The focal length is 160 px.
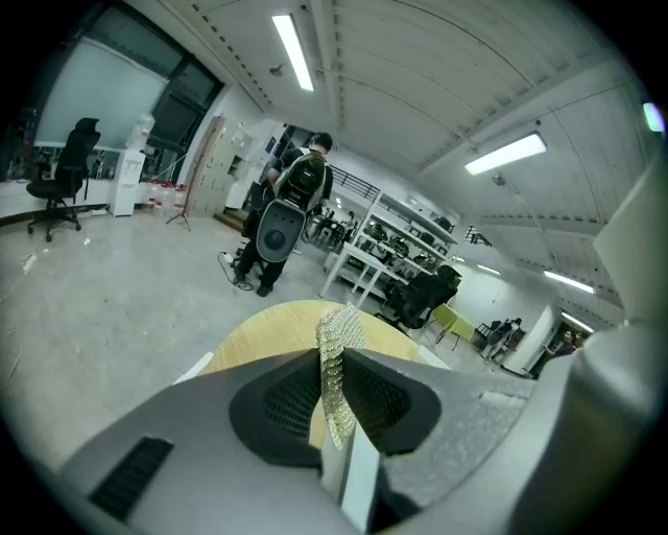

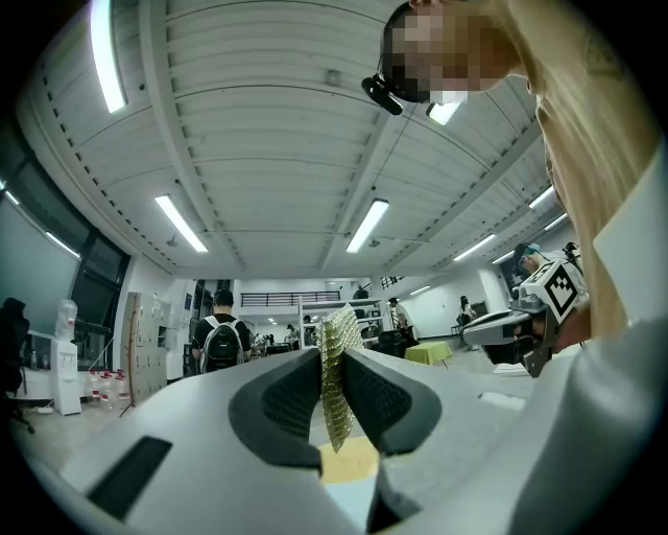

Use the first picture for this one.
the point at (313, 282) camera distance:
8.1 ft.
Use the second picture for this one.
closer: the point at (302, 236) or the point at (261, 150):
The point at (261, 150).
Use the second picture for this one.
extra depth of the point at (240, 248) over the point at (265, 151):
5.3 ft.
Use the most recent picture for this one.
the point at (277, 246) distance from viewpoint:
10.2 ft.
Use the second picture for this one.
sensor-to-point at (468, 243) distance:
12.2 ft.
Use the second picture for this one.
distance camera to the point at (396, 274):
15.1 ft.
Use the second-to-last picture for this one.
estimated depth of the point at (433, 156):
7.3 ft.
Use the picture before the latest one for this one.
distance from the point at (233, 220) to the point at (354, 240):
8.3 ft.
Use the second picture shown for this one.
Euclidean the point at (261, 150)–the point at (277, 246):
6.4 ft.
